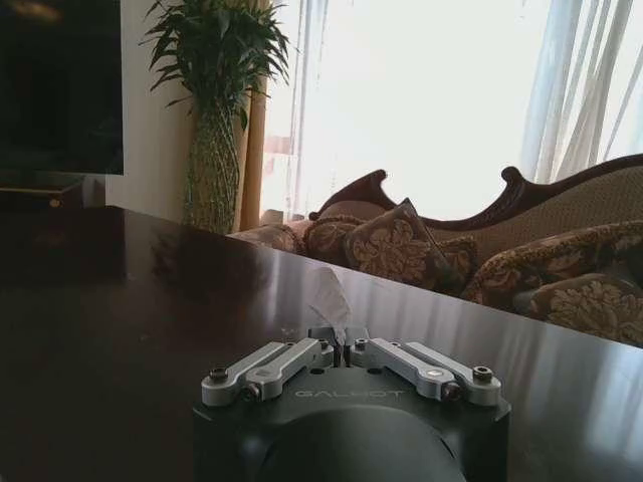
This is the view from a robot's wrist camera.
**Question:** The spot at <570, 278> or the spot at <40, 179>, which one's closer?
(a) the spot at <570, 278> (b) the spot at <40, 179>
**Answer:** (a) the spot at <570, 278>

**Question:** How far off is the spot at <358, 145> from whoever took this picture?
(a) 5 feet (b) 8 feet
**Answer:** (b) 8 feet

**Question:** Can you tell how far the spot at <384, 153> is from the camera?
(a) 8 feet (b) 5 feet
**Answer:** (a) 8 feet

